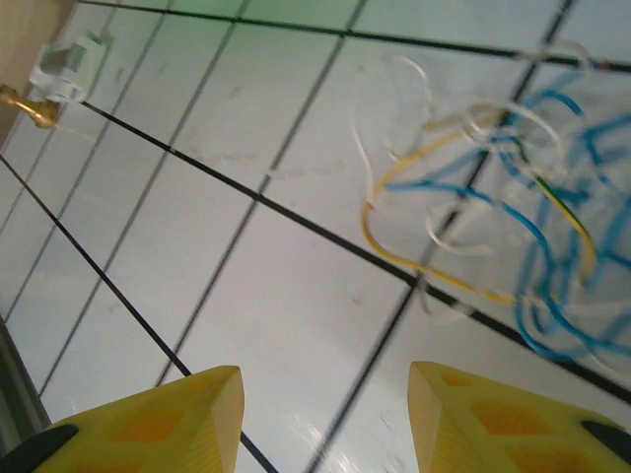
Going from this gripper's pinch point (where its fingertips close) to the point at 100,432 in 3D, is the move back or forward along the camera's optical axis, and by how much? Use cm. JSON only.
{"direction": "back", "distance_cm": 3.0}

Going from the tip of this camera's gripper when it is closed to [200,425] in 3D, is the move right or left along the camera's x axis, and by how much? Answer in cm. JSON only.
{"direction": "left", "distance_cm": 2.1}

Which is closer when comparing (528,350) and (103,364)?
(528,350)

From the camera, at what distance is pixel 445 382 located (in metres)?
0.08

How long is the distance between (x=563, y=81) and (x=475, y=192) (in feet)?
0.17

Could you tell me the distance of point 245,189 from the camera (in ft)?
0.72

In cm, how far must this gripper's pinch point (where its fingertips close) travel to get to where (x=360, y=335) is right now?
6.9

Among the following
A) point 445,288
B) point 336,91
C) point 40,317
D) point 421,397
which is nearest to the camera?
point 421,397

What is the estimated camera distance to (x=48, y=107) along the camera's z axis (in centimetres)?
38.2

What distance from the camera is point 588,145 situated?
13.4 centimetres

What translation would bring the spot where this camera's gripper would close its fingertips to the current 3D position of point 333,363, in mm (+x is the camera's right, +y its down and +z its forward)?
(6, 17, 70)

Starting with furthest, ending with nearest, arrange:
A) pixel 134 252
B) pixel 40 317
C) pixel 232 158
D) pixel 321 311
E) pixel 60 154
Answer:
pixel 60 154, pixel 40 317, pixel 134 252, pixel 232 158, pixel 321 311

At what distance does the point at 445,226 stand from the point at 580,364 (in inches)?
2.50

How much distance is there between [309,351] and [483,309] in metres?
0.07

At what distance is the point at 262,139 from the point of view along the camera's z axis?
8.71 inches

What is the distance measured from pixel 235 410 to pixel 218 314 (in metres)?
0.12

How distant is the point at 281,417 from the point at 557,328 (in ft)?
0.37

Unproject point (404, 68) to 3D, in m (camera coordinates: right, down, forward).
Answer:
(0.042, -0.081, 0.183)

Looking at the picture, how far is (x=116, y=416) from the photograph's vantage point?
68 millimetres

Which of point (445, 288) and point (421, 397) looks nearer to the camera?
point (421, 397)

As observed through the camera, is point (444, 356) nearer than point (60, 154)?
Yes

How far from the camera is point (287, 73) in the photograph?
0.737ft

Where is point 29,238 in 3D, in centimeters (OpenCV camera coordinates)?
(-25.9, -0.2, 34.9)

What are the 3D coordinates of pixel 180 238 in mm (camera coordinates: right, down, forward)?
(-82, -1, 237)

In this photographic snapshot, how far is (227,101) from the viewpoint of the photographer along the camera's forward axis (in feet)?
0.81

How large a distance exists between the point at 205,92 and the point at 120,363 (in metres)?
0.18

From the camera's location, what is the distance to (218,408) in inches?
2.96
